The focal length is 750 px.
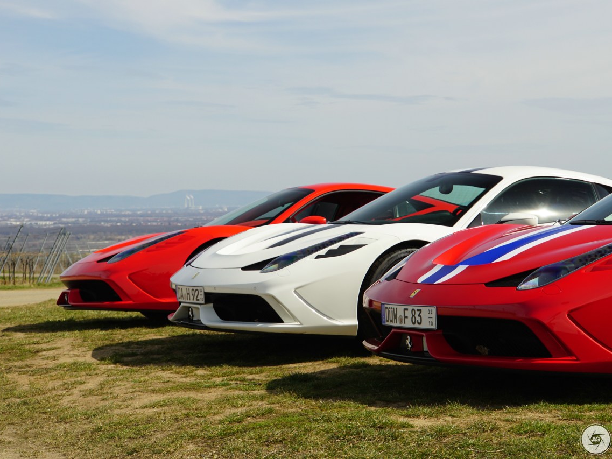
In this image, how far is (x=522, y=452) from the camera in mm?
2974

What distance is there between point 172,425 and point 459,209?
125 inches

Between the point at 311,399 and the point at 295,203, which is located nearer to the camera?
the point at 311,399

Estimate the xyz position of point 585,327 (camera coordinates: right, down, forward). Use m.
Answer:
(1.35, 0.47, 3.61)

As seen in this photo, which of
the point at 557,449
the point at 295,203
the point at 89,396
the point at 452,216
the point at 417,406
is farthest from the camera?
the point at 295,203

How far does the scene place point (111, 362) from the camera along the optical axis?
593 cm

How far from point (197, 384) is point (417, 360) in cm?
158

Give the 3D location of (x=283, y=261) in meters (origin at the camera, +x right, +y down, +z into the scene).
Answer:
(-0.16, 0.23, 5.42)

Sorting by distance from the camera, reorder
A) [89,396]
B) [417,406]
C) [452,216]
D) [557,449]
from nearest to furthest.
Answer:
[557,449]
[417,406]
[89,396]
[452,216]

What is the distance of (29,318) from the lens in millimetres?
8964

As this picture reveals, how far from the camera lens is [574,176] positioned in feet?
21.2

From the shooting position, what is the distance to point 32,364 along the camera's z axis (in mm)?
6059

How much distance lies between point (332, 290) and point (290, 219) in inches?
102

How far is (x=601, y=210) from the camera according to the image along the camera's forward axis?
182 inches

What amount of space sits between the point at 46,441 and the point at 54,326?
4.76 m

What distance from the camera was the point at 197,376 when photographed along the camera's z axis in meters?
5.19

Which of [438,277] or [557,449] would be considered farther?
[438,277]

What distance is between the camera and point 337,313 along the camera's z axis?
5.36 meters

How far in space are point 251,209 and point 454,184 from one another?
270cm

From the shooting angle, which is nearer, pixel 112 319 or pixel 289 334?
pixel 289 334

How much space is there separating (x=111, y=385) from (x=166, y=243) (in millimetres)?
2706

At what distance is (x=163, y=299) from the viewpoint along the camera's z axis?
24.3 ft

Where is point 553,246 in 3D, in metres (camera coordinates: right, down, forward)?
(1.31, 0.09, 3.95)
